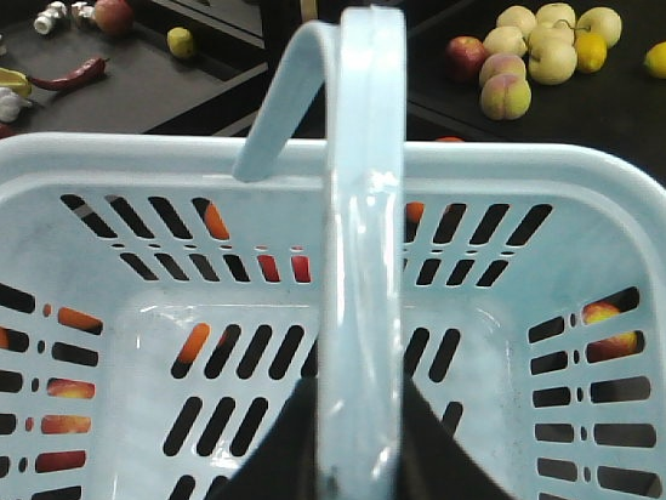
### If the wrist turned the camera toward the basket at x=177, y=327, would it be turning right or left?
(A) right (B) left
B

### Suppose a camera move to centre the plain maroon apple is too large. Which side of centre will the plain maroon apple end up on, right or left?
(A) left (B) right
A

### If I crop a thin strip at a time from the right side, which of the plain maroon apple or the handle stays in the picture longer?
(A) the handle (B) the plain maroon apple
A

### Suppose the plain maroon apple and the handle were aligned directly in front of the lens, one behind the other. Which would be hidden, the plain maroon apple or the handle?
(A) the handle (B) the plain maroon apple
B

### Suppose we store range-from-camera for the handle and the plain maroon apple. Which gets the minimum of the two ranges, the handle or the plain maroon apple?
(A) the handle (B) the plain maroon apple
A

